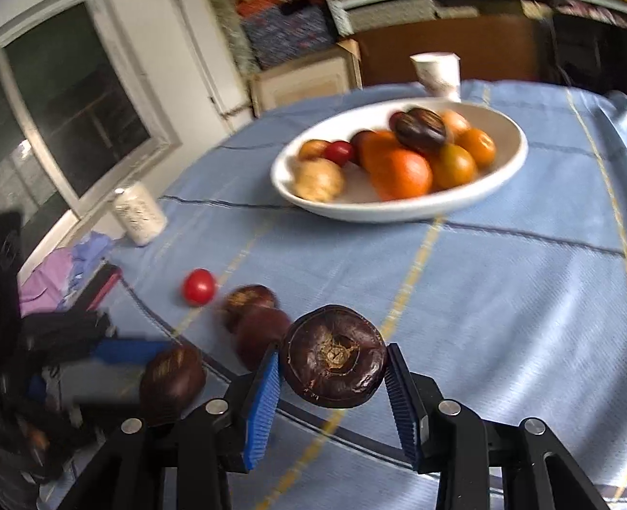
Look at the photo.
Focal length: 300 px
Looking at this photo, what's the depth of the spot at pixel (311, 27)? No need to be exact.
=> Around 119 centimeters.
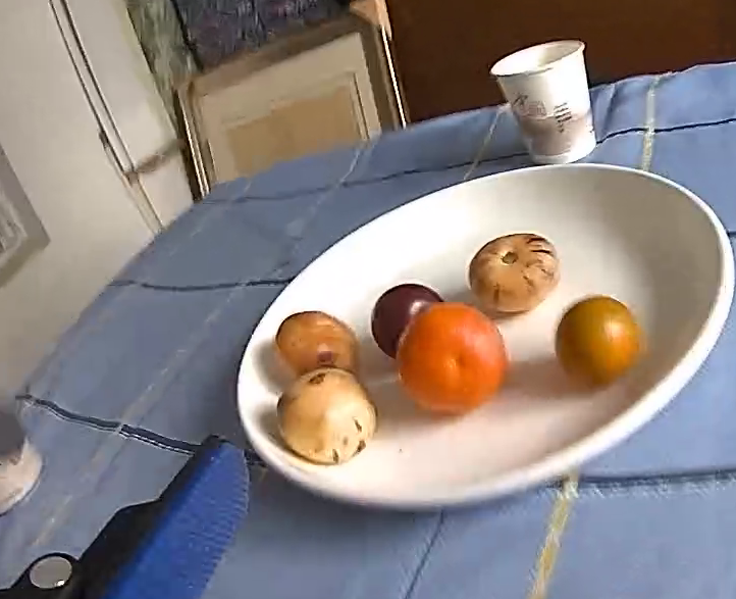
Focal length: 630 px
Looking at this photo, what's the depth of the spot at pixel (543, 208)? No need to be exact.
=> Around 38 centimeters.
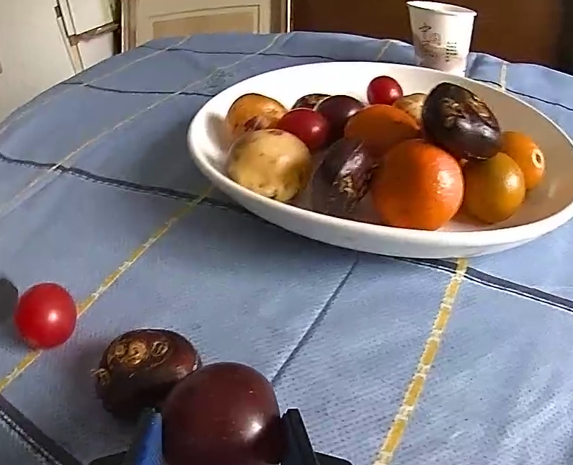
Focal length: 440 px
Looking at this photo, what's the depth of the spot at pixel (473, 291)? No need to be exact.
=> Around 20 centimeters.
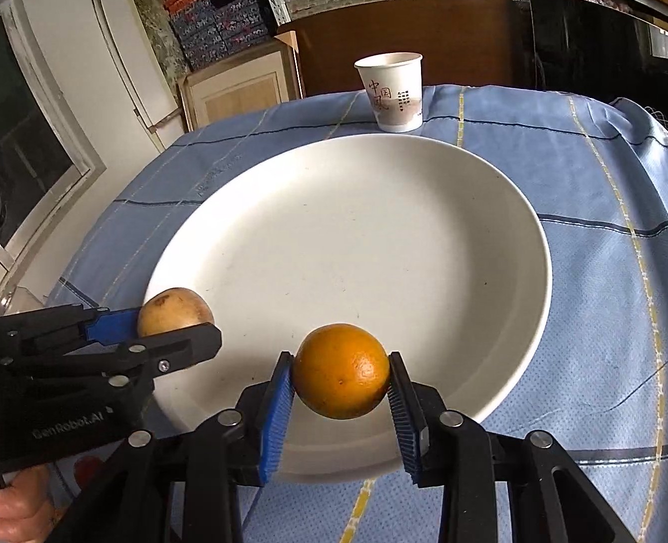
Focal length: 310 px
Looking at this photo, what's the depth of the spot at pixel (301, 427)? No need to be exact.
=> Around 13 centimeters.
